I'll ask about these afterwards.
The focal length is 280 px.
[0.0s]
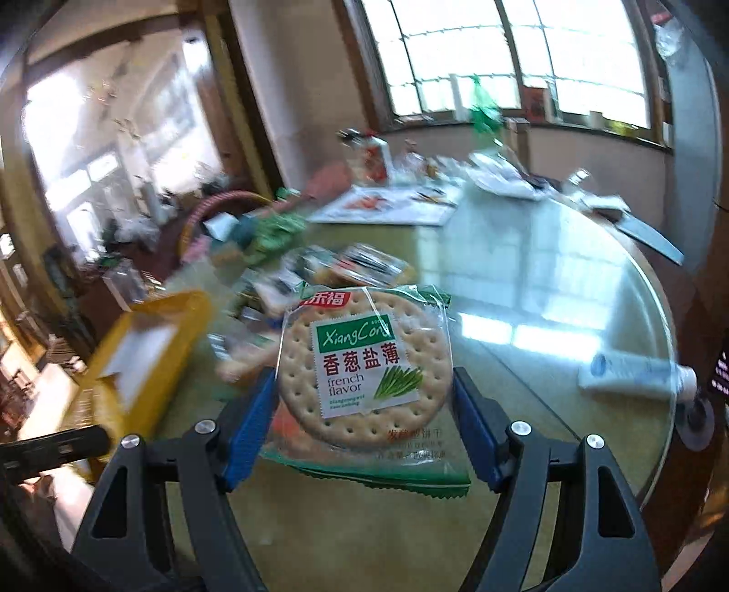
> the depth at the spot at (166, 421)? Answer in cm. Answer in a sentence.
The camera sees the spot at (166, 421) at a depth of 27.2 centimeters.
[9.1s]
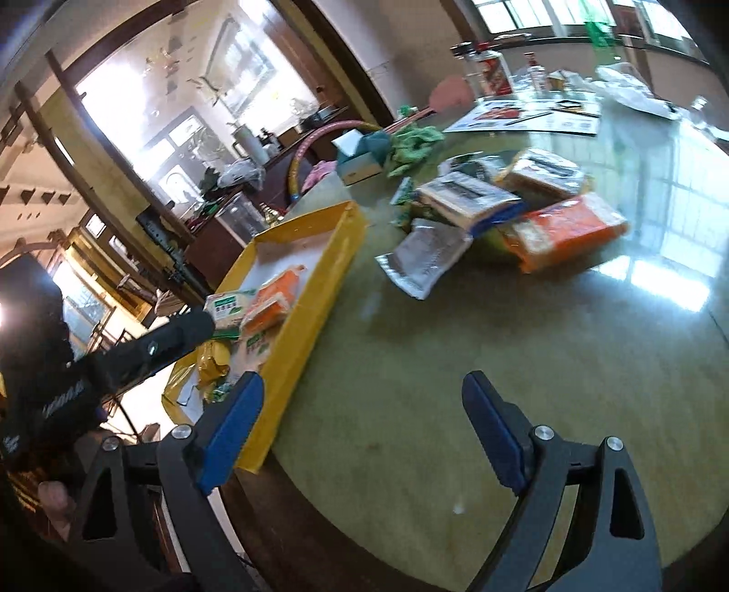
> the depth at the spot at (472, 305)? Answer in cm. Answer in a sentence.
The distance from the camera to the spot at (472, 305) is 24.1 centimeters.
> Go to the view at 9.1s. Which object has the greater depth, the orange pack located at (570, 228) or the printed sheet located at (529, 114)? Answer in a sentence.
Between the printed sheet located at (529, 114) and the orange pack located at (570, 228), the one that lies farther from the camera is the printed sheet.
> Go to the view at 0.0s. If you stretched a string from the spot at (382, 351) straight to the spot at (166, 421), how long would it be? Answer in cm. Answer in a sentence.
In the real scene, the spot at (382, 351) and the spot at (166, 421) are separated by 33.5 centimeters, point to point.
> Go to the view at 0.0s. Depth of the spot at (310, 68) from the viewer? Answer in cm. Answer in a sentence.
Looking through the camera, the spot at (310, 68) is about 131.1 centimeters away.
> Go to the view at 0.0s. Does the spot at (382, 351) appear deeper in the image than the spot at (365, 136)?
no
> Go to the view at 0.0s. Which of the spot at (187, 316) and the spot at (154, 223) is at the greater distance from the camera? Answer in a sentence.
Of the pair the spot at (187, 316) and the spot at (154, 223), the one farther out is the spot at (154, 223).
